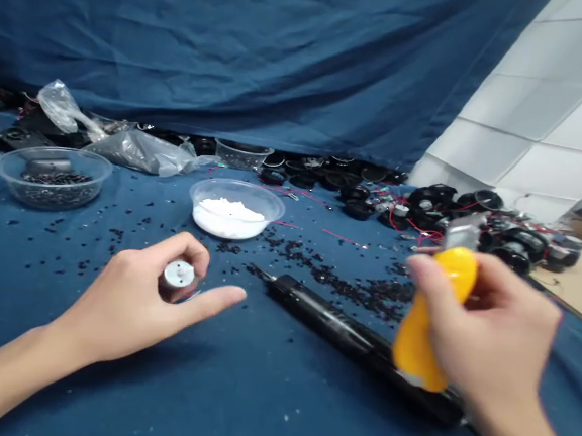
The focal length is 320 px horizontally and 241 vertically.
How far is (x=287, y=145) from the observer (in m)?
0.719

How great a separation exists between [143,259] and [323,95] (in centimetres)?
59.4

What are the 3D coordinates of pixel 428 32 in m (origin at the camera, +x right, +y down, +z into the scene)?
(0.251, -0.453, 0.589)

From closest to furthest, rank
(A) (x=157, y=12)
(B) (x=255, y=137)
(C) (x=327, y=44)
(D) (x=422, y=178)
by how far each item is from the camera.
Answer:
(A) (x=157, y=12) → (C) (x=327, y=44) → (B) (x=255, y=137) → (D) (x=422, y=178)

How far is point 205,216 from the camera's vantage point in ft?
1.405

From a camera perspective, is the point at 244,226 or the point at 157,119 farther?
the point at 157,119

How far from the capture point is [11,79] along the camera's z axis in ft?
1.701

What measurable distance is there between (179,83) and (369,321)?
57.3cm

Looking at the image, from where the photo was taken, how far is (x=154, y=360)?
28.0 centimetres

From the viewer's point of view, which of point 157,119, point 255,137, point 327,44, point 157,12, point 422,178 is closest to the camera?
point 157,12

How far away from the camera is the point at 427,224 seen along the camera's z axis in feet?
2.199

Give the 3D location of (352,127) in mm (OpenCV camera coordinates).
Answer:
(135, -268, 720)

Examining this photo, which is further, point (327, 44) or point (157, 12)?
point (327, 44)

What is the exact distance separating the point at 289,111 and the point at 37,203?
0.513m

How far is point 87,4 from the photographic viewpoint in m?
0.402

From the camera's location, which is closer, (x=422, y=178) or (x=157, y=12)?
(x=157, y=12)

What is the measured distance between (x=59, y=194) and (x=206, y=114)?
14.56 inches

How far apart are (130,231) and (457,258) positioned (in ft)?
1.152

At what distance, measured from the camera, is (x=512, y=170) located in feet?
2.299

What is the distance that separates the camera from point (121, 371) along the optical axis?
0.261 metres

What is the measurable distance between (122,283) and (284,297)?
0.207 meters

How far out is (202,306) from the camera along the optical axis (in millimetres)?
216

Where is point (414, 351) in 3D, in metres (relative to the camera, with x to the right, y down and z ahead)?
(0.085, 0.125, 0.277)
